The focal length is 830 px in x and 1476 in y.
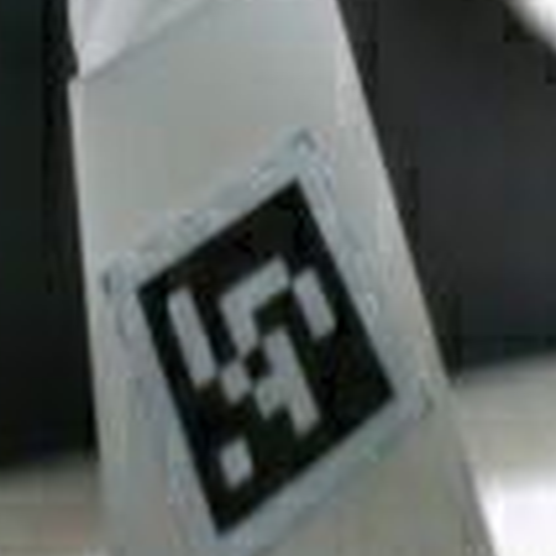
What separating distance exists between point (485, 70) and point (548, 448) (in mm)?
51

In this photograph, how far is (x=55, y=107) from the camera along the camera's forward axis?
0.626 ft

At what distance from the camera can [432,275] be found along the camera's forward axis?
0.671 feet

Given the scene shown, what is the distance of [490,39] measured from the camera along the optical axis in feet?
0.633

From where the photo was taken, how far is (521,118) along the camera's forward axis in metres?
0.197

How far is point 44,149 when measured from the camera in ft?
0.633

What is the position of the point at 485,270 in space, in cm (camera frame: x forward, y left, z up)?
(20.5, -5.1, 0.1)

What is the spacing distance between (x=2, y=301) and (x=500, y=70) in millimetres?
123

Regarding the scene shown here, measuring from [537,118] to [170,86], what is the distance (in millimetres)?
129

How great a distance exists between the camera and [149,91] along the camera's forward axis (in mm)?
92

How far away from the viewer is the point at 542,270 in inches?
8.08

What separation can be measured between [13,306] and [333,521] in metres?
0.143

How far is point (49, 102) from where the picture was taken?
0.625ft

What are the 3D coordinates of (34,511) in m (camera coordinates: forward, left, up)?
(0.200, 0.059, -0.032)

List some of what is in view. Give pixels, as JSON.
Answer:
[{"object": "leg", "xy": [285, 380]}]
